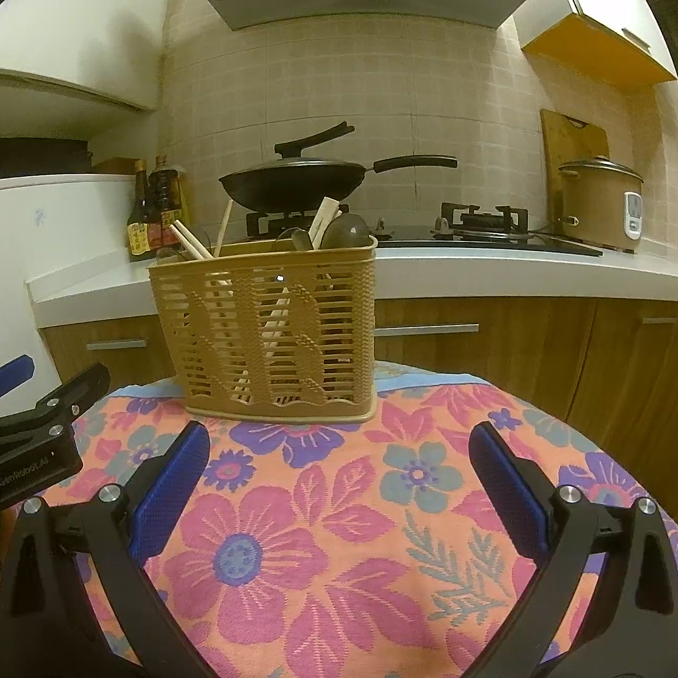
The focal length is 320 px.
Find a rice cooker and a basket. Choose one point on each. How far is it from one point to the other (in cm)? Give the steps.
Rice cooker: pixel (584, 217), depth ≈ 61.8 cm
Basket: pixel (269, 335), depth ≈ 23.7 cm
Gap in the image plane ≈ 76.5 cm
Depth gap = 61.8 − 23.7 = 38.1 cm
Distance = √(gap in the image plane² + depth gap²) = √(76.5² + 38.1²) = 85.5 cm
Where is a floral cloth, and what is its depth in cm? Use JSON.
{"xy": [356, 549], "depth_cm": 15.8}
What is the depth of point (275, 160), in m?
0.54
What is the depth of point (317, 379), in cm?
25.3
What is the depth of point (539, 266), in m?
0.35
